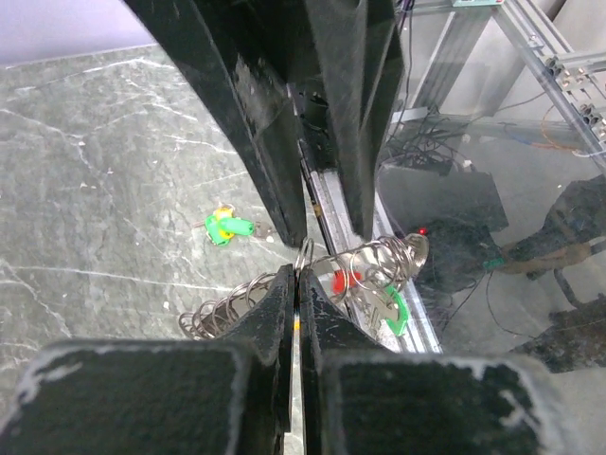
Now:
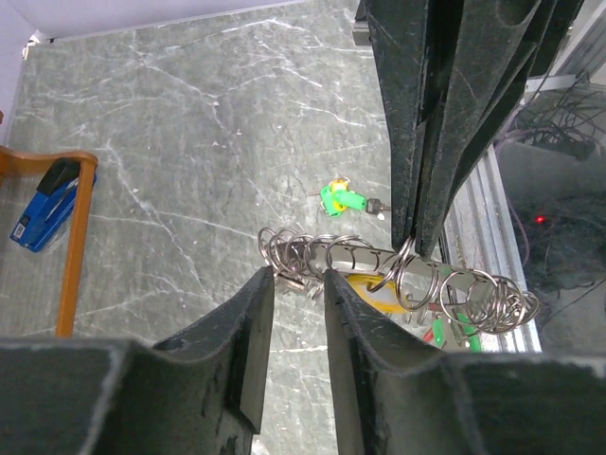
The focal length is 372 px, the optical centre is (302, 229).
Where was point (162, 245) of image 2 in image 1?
[21, 305]
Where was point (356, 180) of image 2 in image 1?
[241, 206]
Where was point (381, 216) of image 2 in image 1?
[270, 239]
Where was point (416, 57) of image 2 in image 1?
moved
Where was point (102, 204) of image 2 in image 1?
out of view
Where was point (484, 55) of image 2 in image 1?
moved
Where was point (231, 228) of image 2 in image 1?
[108, 274]
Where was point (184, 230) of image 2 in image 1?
[49, 284]
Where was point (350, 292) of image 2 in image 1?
moved
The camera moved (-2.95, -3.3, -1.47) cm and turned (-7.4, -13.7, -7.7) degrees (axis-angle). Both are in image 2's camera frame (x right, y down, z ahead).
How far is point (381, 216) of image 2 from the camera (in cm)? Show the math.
Match in image 1: (270, 239)
Lens distortion: small
Corrected for the turn = (270, 239) rotated by (7.4, 13.7, 7.7) degrees = (362, 192)
Parallax in y = 192 − 216 = -24 px
Pixels from centre = 192 − 229 = -37 px
Depth = (focal length × move down − pixels from centre × move ahead) ÷ parallax = (372 × (-3.3) − (-37) × (-1.47)) ÷ (-24) = (-1227.6 − 54.39) ÷ (-24) = -1281.99 ÷ (-24) = 53.4 cm
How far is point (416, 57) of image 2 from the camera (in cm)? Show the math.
Match in image 1: it moved, so can't triangulate
Depth by eye ≈ 10.1 cm
